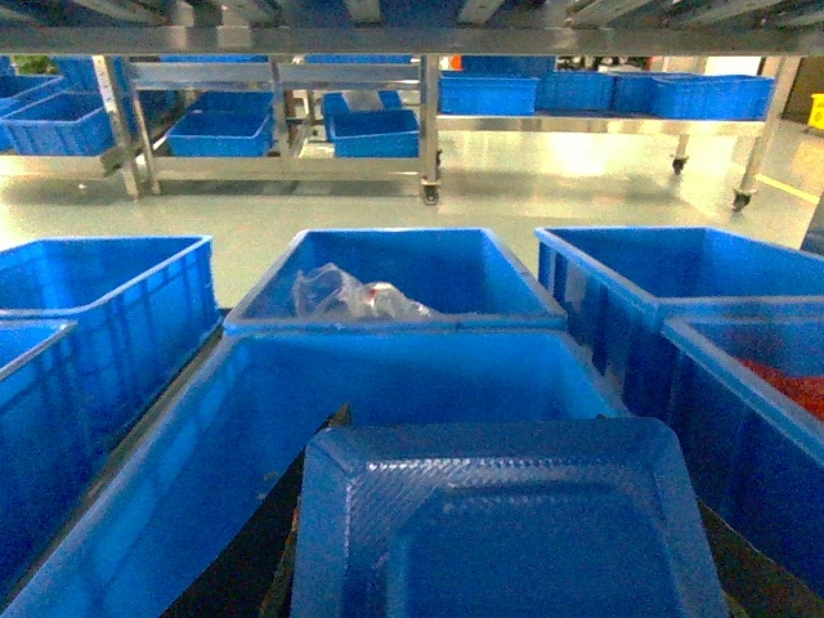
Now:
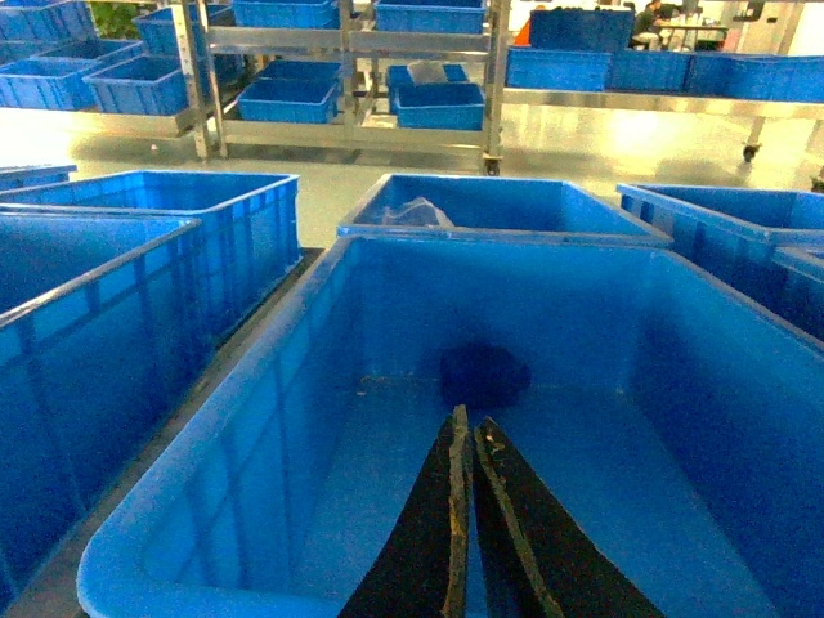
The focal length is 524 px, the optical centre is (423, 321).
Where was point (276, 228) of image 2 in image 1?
[185, 298]
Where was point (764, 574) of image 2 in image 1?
out of view
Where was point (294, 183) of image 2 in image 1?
[207, 246]
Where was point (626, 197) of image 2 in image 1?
[543, 245]
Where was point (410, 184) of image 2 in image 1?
[326, 241]
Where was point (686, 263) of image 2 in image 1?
[575, 352]
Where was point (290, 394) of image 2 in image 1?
[124, 579]
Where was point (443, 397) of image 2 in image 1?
hidden
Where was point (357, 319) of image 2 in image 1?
[247, 425]
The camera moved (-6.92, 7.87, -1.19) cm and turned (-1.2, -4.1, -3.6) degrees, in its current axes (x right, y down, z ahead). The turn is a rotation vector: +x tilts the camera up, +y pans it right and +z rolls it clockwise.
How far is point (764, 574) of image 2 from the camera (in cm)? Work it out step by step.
Match in image 1: out of view, so can't triangulate
Depth by eye: about 32.4 cm
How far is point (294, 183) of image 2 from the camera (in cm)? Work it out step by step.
Match in image 1: (207, 246)
Lens distortion: small
Corrected for the turn = (207, 246) rotated by (1.2, 4.1, 3.6) degrees = (254, 225)
Disparity in y = 225 - 183 = 42 px
Pixels from centre = 225 - 321 = -96 px
Depth = (focal length * move down - pixels from centre * move ahead) / disparity = (524 * 7.87 - (-96) * (-1.19)) / 42 = (4123.88 - 114.24) / 42 = 4009.64 / 42 = 95.5 cm
